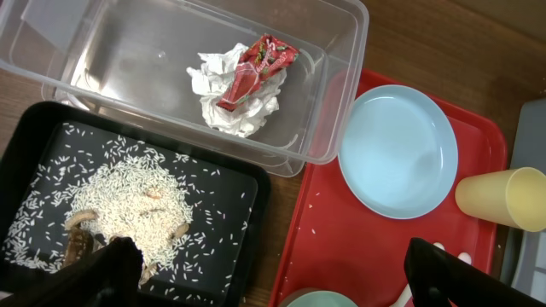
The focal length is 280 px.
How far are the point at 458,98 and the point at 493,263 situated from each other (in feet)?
0.831

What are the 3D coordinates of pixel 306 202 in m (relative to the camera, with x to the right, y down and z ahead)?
(0.042, 0.062, 0.360)

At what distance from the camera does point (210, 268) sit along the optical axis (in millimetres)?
326

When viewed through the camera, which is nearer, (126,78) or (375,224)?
(126,78)

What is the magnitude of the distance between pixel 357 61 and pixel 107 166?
30.2 cm

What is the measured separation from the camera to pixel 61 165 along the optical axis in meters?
0.308

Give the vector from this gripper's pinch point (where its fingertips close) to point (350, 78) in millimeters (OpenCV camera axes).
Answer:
(81, -113, 197)

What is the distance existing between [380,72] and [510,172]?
0.209 meters

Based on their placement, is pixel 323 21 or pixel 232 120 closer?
pixel 232 120

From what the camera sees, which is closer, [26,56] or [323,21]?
[26,56]

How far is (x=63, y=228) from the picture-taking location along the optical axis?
0.984 ft

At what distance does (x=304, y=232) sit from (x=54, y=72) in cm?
34.7

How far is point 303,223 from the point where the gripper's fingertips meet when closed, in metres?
0.269

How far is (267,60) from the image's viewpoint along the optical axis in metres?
0.342

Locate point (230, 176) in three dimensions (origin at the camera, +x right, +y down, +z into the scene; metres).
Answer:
(-0.054, 0.028, 0.345)

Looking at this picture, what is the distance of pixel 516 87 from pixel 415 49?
0.197 m

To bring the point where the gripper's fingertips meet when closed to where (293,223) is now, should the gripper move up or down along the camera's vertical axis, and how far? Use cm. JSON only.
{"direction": "down", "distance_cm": 5.4}

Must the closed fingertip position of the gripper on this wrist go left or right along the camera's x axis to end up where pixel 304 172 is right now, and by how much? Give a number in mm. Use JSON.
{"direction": "right", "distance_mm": 41}

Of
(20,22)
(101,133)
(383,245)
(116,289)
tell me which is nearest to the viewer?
(116,289)

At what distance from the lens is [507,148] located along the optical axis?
439mm

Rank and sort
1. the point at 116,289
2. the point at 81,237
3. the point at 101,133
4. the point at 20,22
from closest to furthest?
the point at 116,289 → the point at 20,22 → the point at 81,237 → the point at 101,133

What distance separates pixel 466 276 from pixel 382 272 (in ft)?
1.125

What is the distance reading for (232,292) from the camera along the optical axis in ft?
1.042

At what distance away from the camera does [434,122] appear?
402 mm

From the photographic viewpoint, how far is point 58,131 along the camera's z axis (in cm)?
31.2

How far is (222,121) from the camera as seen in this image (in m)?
0.307

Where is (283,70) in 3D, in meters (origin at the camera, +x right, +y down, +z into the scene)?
(0.012, -0.107, 0.353)
